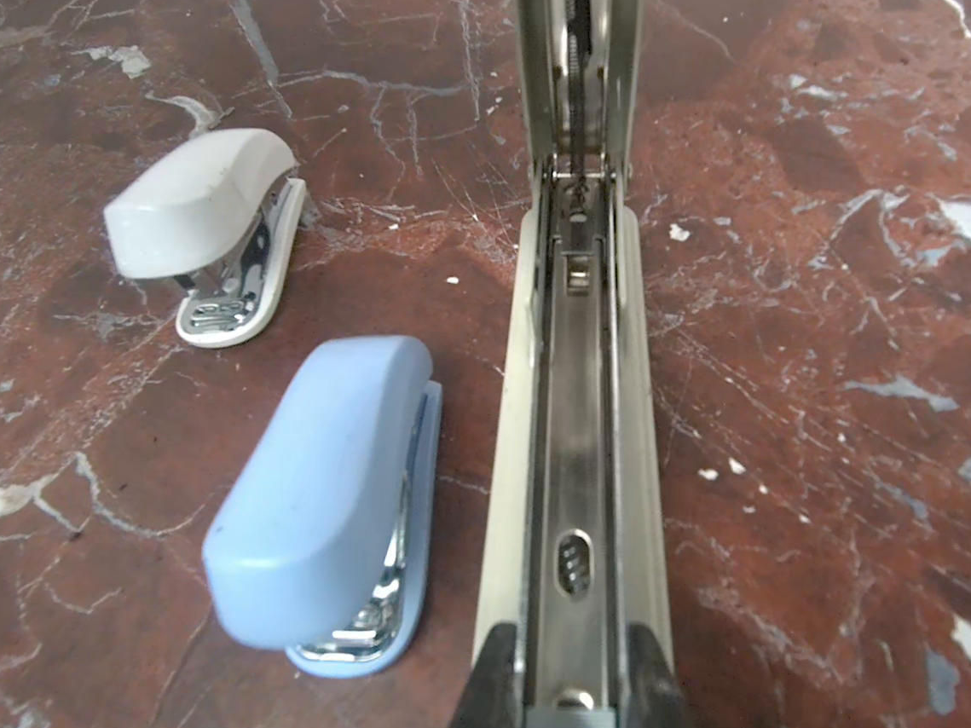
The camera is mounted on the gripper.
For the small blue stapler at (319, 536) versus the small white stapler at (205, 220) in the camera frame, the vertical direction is down.
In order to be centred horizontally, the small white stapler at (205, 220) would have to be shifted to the right.
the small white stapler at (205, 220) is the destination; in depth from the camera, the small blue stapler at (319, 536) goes farther
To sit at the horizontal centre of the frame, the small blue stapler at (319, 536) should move right.
